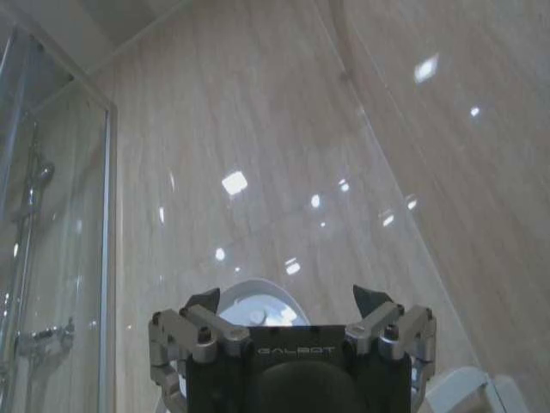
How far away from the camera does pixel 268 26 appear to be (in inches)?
51.62

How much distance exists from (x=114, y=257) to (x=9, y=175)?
40.2 cm

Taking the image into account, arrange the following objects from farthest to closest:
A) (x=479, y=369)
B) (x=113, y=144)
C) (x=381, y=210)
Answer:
(x=113, y=144) → (x=381, y=210) → (x=479, y=369)

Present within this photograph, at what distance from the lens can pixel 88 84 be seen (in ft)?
4.33

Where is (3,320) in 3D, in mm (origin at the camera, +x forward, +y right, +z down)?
(818, -813, 241)

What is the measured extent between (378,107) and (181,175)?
2.627 ft

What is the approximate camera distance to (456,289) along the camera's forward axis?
64.1 cm

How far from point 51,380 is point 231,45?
4.019 ft

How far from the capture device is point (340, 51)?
3.503 ft

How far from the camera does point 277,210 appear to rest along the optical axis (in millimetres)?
964

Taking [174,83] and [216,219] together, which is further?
[174,83]

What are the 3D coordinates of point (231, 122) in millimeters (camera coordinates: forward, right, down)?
(1186, -198, -285)

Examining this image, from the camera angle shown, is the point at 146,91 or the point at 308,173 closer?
the point at 308,173

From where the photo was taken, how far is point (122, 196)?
4.121 ft

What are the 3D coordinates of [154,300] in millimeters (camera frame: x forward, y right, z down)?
(1004, -449, 241)

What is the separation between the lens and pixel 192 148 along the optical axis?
1.21 metres

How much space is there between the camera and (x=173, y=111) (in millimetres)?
1335

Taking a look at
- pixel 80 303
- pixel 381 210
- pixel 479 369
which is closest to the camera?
pixel 479 369

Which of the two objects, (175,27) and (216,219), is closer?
(216,219)

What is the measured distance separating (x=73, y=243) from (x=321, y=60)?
3.681 feet

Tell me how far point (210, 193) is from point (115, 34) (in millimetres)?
1043

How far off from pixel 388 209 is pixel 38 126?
4.317 feet

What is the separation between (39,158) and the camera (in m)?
1.05
